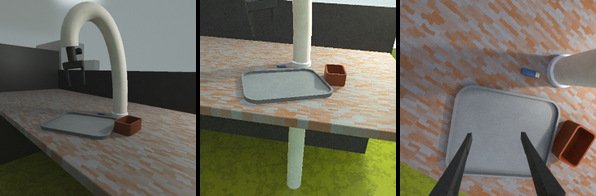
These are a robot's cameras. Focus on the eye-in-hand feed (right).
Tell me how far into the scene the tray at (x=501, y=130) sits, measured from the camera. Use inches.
13.3

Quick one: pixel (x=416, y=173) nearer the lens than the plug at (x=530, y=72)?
no

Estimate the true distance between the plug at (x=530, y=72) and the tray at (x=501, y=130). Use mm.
177

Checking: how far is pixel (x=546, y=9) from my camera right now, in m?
0.314

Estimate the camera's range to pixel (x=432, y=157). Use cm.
32.1

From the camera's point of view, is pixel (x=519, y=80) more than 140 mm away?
yes

